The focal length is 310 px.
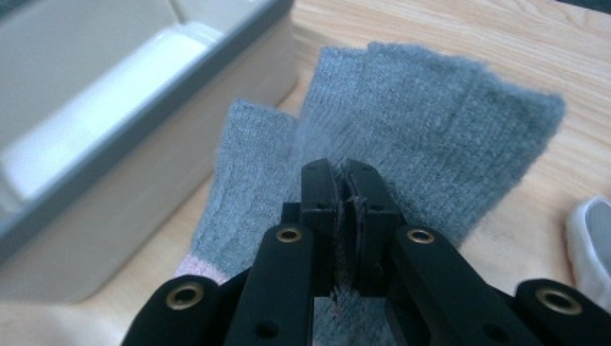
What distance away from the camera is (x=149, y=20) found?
0.316 meters

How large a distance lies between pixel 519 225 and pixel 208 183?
20.8 cm

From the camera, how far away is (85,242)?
0.557ft

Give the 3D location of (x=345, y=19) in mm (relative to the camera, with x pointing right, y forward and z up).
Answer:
(40, 309, 152)

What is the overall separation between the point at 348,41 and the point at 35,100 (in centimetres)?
28.4

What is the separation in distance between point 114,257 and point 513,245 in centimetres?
24.3

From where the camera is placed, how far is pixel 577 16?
272mm

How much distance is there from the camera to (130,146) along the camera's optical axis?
157 millimetres

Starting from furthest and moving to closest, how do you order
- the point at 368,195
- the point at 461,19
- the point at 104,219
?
the point at 461,19 > the point at 104,219 > the point at 368,195

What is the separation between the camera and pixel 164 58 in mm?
310

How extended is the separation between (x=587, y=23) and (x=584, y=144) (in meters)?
0.132

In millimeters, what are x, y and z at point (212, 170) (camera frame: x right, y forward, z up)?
(-69, 233, 1)

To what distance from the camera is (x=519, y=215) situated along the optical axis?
193mm

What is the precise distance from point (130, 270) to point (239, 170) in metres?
0.120

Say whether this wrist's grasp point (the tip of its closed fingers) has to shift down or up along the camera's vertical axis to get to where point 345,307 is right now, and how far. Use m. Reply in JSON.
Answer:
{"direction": "down", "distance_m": 0.030}

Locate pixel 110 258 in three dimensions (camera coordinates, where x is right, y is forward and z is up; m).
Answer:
(-0.121, 0.193, -0.053)

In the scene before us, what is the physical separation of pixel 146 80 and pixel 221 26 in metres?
0.089

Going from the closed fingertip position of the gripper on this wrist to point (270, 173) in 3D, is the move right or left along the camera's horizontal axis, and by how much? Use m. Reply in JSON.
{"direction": "left", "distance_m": 0.025}

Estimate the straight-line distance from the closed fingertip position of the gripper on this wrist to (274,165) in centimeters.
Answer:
4.3

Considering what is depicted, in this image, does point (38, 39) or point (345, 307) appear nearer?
point (345, 307)

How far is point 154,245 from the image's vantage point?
0.213 meters

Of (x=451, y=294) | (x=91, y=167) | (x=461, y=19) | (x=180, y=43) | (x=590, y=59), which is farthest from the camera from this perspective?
(x=180, y=43)

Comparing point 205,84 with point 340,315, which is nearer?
point 340,315

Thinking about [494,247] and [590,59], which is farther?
[590,59]

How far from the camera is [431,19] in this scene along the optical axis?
11.56 inches

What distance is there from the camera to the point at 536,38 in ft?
0.871

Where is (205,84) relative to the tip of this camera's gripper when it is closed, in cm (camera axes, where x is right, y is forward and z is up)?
(-6.5, 6.4, 5.6)
